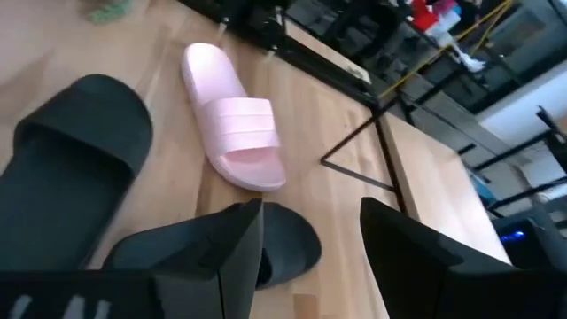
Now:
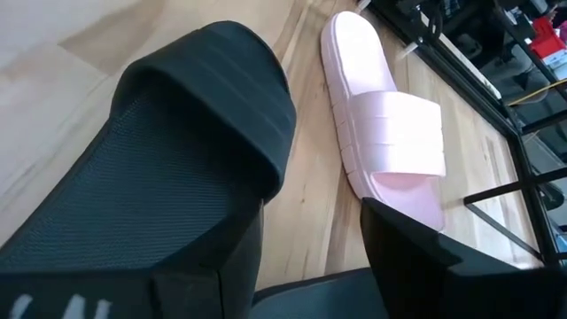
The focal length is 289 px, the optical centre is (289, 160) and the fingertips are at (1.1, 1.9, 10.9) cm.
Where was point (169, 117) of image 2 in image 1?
[56, 146]
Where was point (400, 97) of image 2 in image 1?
[233, 101]
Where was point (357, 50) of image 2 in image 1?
[207, 71]
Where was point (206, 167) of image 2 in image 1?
[86, 174]
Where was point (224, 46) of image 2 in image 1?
[89, 98]
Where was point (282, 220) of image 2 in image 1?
[157, 197]
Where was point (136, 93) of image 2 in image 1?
[28, 139]
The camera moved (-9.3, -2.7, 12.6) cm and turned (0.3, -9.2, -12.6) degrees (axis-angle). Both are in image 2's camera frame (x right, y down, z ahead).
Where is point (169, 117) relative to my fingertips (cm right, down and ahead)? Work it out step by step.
In image 1: (56, 146)
Lens distortion: small, but the parallax is too slight for a reliable depth
Depth by eye: about 15.3 cm
Right of the camera = (x - centre x) * depth / focal length = (169 - 289) * 15.3 / 289 = -6.4 cm
Down from the camera = (y - centre y) * depth / focal length = (117 - 160) * 15.3 / 289 = -2.3 cm
From the fingertips = (right, down, depth) - fingertips = (-6.4, -2.3, 15.3) - (1.1, 1.9, 10.9) = (-7.5, -4.2, 4.4) cm
Is that point where the fingertips would close? no
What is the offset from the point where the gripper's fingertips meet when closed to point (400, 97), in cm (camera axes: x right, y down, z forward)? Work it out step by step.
In image 1: (233, 101)
Lens distortion: small
Corrected for the turn = (233, 101) rotated by (-0.3, 9.2, 12.6) degrees = (294, 98)
Disparity in x = 294 - 400 = -106 px
Pixels from centre = 294 - 289 = 5 px
Depth = (focal length * move right - pixels from centre * move ahead) / disparity = (289 * (-9.3) - 5 * 12.6) / (-106) = (-2687.7 - 63) / (-106) = -2750.7 / (-106) = 25.9 cm
Right of the camera = (x - centre x) * depth / focal length = (400 - 289) * 25.9 / 289 = 9.9 cm
Down from the camera = (y - centre y) * depth / focal length = (97 - 160) * 25.9 / 289 = -5.6 cm
From the fingertips = (right, down, depth) - fingertips = (9.9, -5.6, 25.9) - (1.1, 1.9, 10.9) = (8.8, -7.5, 15.0) cm
Is that point where the fingertips would close? no
